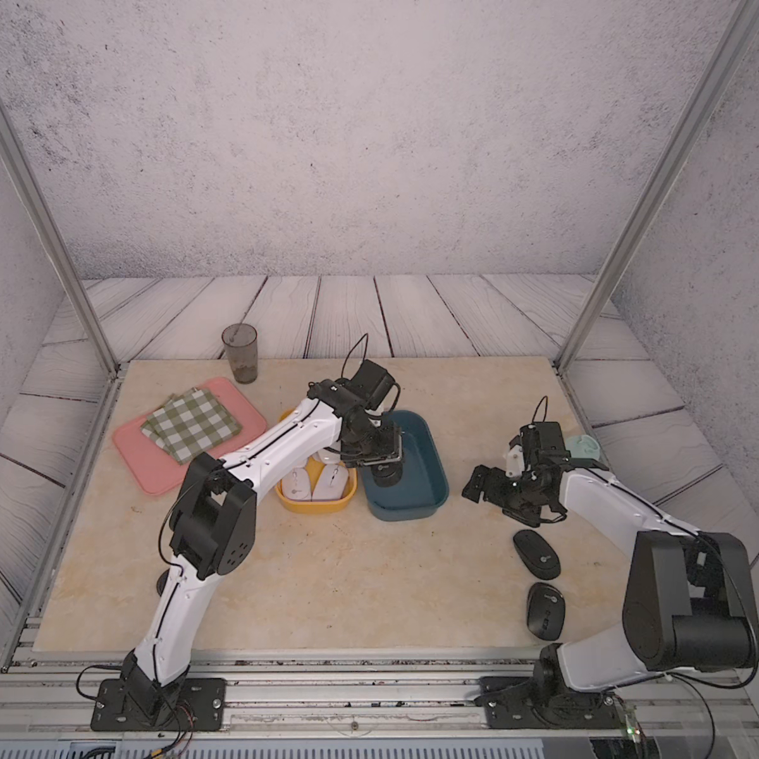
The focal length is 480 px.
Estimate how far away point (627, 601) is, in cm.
49.0
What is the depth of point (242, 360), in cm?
114.5
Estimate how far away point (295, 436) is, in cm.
61.7
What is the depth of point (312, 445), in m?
0.639
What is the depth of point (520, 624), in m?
0.828
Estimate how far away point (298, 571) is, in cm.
89.6
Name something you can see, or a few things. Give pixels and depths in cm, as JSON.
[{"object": "green checked cloth", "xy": [171, 427], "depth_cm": 109.4}, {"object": "grey translucent cup", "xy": [241, 339], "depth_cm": 118.0}, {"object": "black mouse", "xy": [545, 604], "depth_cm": 82.4}]
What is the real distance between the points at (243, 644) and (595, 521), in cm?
57.9
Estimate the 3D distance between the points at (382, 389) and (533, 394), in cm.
60.0
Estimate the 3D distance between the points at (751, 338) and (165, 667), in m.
0.978
